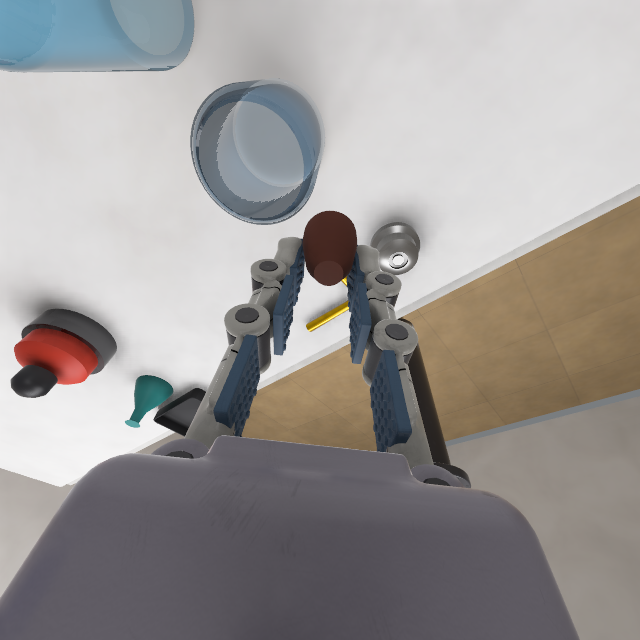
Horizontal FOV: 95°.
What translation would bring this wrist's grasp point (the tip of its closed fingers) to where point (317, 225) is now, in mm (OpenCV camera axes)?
(-4, -22, -11)

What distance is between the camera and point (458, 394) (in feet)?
6.05

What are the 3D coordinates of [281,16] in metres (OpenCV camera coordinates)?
(-0.026, -0.202, 0.193)

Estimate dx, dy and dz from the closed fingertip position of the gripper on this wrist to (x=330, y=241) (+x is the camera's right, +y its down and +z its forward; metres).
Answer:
(0.002, -0.013, -0.021)

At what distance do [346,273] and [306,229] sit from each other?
0.100ft

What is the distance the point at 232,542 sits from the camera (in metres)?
0.04

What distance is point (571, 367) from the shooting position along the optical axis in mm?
1618

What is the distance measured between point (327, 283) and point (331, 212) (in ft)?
0.12

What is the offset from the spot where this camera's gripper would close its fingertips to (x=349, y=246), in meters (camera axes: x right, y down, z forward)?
(0.010, -0.012, -0.016)

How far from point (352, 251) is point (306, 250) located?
0.02 metres

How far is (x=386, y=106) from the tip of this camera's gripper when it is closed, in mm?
171

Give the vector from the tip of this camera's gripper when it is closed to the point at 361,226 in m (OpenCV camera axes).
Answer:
(0.038, -0.072, 0.144)

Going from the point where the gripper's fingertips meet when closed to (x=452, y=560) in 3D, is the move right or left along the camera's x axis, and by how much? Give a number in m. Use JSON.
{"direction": "right", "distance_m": 0.016}

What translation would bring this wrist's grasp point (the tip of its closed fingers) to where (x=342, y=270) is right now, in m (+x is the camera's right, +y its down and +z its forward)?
(0.007, -0.001, -0.022)

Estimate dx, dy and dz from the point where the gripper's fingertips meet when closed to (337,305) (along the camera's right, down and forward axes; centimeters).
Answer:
(1.8, 0.2, 20.9)

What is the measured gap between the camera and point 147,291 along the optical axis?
1.158 ft

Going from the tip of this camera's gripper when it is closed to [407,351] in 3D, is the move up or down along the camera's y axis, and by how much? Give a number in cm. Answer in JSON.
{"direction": "down", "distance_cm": 2.9}

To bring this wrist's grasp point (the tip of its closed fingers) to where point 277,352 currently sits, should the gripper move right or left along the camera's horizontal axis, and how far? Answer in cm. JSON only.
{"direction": "left", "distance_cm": 1.9}

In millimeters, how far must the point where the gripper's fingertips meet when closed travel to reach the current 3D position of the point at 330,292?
198

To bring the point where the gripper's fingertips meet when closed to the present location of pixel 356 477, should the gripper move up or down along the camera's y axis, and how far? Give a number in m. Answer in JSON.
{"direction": "down", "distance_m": 0.047}
